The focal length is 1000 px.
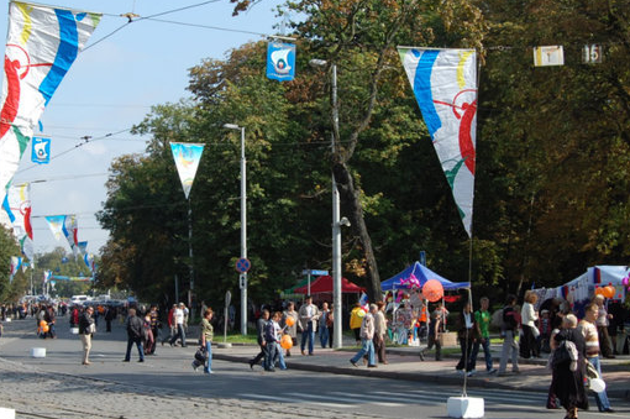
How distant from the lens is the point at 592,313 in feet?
55.2

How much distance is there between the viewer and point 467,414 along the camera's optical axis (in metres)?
15.5

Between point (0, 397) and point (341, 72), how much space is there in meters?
25.8

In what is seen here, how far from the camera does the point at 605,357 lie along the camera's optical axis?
1075 inches

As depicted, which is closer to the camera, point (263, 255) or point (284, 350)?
point (284, 350)

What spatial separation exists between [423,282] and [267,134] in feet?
47.4

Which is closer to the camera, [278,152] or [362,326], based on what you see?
[362,326]

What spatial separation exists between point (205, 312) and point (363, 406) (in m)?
11.1

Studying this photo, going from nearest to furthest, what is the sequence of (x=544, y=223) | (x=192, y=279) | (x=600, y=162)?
(x=600, y=162) → (x=544, y=223) → (x=192, y=279)

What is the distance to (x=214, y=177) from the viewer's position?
1922 inches

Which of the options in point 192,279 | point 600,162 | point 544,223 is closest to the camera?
point 600,162

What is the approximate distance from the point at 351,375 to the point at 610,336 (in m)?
8.63

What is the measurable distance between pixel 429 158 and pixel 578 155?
79.7ft

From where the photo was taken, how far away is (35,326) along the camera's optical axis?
75636 mm

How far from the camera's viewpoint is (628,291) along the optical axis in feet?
93.9

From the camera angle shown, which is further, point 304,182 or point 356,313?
point 304,182

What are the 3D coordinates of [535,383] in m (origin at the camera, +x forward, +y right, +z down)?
(22.14, 4.78, 3.78)

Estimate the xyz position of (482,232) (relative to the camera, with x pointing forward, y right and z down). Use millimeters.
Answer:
(49221, 8140, 1132)

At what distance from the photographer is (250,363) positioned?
28.5 metres

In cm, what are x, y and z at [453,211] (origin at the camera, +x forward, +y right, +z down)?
(4980, 685, 11)

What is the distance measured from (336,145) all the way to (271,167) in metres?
17.7

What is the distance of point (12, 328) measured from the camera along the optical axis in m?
72.2

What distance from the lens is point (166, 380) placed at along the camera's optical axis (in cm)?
2327
